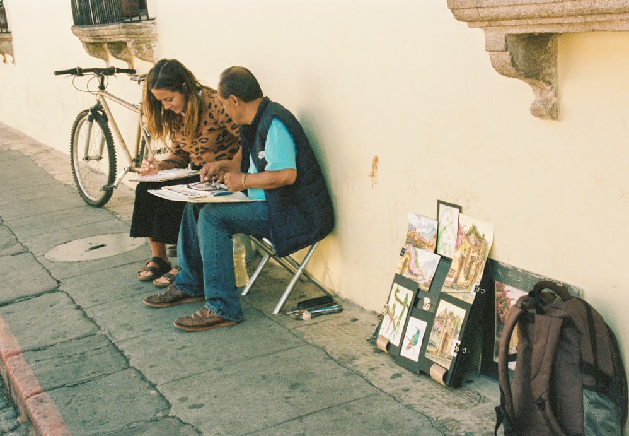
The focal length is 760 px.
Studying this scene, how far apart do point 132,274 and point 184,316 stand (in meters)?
1.01

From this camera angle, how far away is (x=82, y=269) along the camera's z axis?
5473 millimetres

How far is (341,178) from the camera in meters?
4.25

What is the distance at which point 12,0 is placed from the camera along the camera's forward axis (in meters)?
11.1

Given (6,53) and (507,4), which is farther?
(6,53)

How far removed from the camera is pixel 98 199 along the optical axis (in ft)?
23.4

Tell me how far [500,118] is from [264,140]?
1435 mm

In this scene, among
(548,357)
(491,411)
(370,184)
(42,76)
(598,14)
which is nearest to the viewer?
(598,14)

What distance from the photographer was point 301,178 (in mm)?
4125

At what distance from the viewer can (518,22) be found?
249 centimetres

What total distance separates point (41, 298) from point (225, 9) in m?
2.28

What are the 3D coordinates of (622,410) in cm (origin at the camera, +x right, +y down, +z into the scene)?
(113, 70, 279)

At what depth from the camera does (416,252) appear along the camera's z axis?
365 cm

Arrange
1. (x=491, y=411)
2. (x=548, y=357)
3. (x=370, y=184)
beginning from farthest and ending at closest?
(x=370, y=184), (x=491, y=411), (x=548, y=357)

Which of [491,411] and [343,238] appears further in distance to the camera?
[343,238]

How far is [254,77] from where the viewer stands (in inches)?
162

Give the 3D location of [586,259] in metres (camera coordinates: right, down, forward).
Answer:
(1.02, 0.15, 2.84)

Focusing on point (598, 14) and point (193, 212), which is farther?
point (193, 212)

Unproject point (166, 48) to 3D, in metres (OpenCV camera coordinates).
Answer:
(-1.22, -1.40, 6.30)

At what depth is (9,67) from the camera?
483 inches

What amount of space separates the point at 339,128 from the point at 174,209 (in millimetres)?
1421

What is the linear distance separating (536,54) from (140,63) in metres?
5.13

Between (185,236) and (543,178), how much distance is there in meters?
2.32
